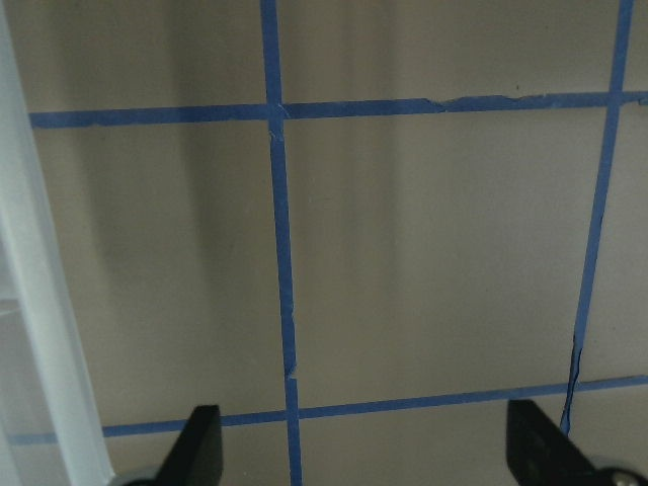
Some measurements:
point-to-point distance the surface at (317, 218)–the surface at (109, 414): 22.7 cm
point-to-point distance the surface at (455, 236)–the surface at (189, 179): 19.4 cm
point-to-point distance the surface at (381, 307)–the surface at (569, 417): 21.1 cm
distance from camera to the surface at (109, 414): 37.0 cm
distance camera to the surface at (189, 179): 31.8 cm
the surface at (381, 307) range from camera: 36.3 cm
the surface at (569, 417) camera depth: 41.8 cm
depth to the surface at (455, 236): 35.1 cm
